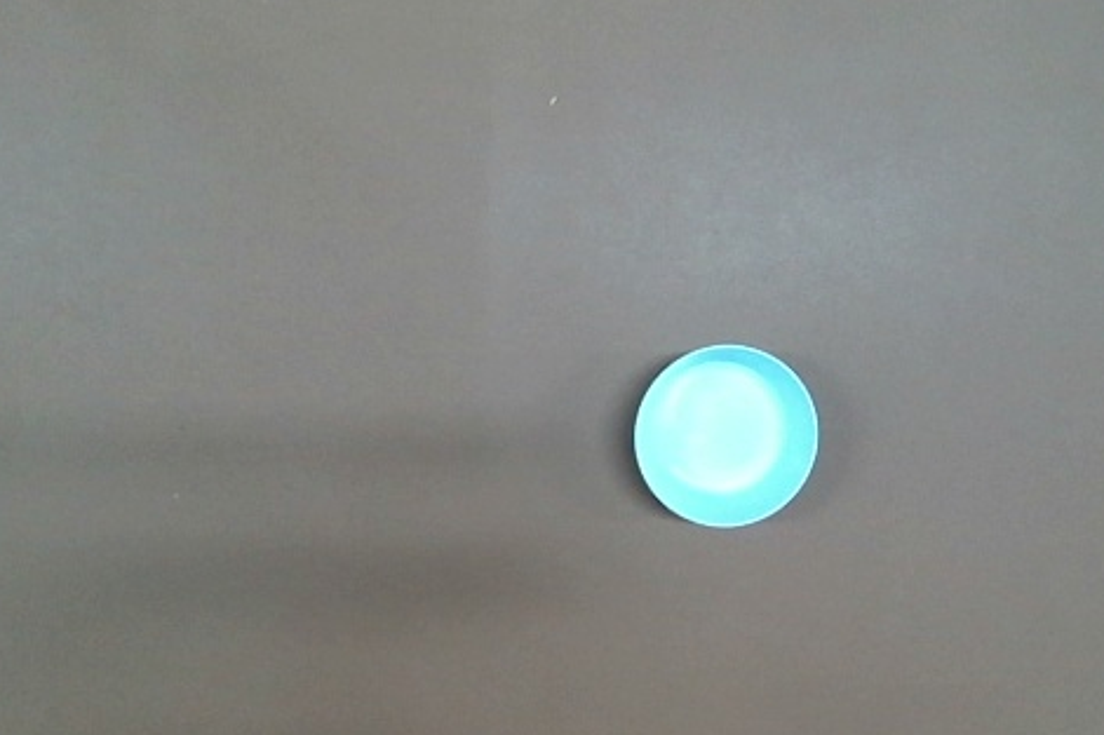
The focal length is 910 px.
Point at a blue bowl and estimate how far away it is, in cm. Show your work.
Position in the image: (726, 435)
Edges: (633, 436), (818, 436)
Apparent size = 818 - 633 = 185 px
Actual size: about 12.4 cm
Depth = focal length * actual size / apparent size = 910 * 12.4 / 185 = 61.0 cm
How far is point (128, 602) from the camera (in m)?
0.646
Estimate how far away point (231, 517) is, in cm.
64.1
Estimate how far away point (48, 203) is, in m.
0.604
